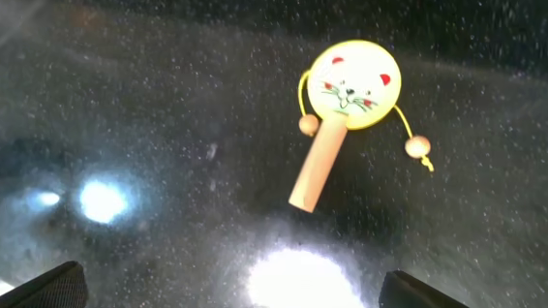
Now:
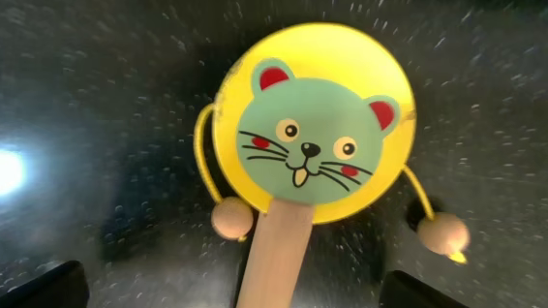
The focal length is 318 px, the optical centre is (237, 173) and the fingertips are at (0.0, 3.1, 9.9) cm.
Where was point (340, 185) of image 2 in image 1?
[362, 109]
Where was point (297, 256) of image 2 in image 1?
[338, 142]
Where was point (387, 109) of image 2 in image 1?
[387, 77]
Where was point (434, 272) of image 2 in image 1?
[417, 179]
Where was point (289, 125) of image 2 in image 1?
[341, 80]
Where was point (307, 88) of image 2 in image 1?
[352, 65]
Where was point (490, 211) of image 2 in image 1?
[449, 144]
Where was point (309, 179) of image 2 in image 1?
[348, 105]
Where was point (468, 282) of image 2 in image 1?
[439, 189]
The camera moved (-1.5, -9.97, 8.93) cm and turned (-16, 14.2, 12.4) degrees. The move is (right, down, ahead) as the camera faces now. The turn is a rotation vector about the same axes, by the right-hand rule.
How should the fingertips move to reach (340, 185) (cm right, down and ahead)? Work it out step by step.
Match in image 1: (362, 109)
Lens distortion: small
Corrected for the turn = (362, 109) rotated by (16, -14.2, -12.4) degrees = (259, -3)
Shift in y = -3 − 185 = -188 px
Pixels from centre = -3 − 173 = -176 px
Depth = (focal length × move down − pixels from centre × move ahead) ÷ shift = (318 × (-9.97) − (-176) × 8.93) ÷ (-188) = (-3170.46 − (-1571.68)) ÷ (-188) = -1598.78 ÷ (-188) = 8.5 cm
Right of the camera = (x − centre x) × depth ÷ focal length = (340 − 237) × 8.5 ÷ 318 = 2.8 cm
Down from the camera = (y − centre y) × depth ÷ focal length = (185 − 173) × 8.5 ÷ 318 = 0.3 cm
From the fingertips = (right, down, depth) − fingertips = (2.8, 0.3, 8.5) − (0.0, 3.1, 9.9) = (2.8, -2.8, -1.4) cm
If I closed now, would that point be between the fingertips? no
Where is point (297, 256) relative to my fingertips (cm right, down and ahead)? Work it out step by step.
Match in image 1: (338, 142)
Lens distortion: small
Corrected for the turn = (338, 142) rotated by (16, -14.2, -12.4) degrees = (241, 37)
Shift in y = 37 − 256 = -219 px
Pixels from centre = 37 − 173 = -136 px
Depth = (focal length × move down − pixels from centre × move ahead) ÷ shift = (318 × (-9.97) − (-136) × 8.93) ÷ (-219) = (-3170.46 − (-1214.48)) ÷ (-219) = -1955.98 ÷ (-219) = 8.9 cm
Right of the camera = (x − centre x) × depth ÷ focal length = (297 − 237) × 8.9 ÷ 318 = 1.7 cm
Down from the camera = (y − centre y) × depth ÷ focal length = (256 − 173) × 8.9 ÷ 318 = 2.3 cm
From the fingertips = (right, down, depth) − fingertips = (1.7, 2.3, 8.9) − (0.0, 3.1, 9.9) = (1.7, -0.8, -1.0) cm
If I closed now, would that point be between the fingertips? maybe
